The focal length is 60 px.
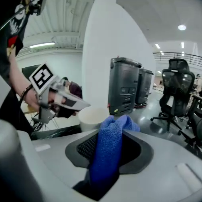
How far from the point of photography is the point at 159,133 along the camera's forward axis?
159mm

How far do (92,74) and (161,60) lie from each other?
627.8cm

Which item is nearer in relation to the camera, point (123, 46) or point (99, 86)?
point (99, 86)

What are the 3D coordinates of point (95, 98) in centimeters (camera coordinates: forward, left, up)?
(59.8, 5.4, 2.6)

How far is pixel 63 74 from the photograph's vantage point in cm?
311.4

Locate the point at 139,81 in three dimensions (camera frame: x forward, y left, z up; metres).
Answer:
(1.229, -0.930, 0.476)

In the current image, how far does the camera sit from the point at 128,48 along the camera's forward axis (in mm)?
1168

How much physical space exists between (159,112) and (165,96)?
0.823 metres

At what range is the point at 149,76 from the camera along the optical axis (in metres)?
1.185

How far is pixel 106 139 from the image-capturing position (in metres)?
0.079

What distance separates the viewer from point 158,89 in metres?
3.727

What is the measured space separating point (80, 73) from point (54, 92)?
3886 mm

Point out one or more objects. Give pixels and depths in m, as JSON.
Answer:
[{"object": "blue cloth", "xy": [110, 148], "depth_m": 0.074}]

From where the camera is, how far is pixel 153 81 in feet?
8.854

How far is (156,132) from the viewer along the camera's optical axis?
16.6 centimetres

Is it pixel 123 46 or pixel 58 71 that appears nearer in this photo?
pixel 123 46

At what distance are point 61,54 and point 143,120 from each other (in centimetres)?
438.5
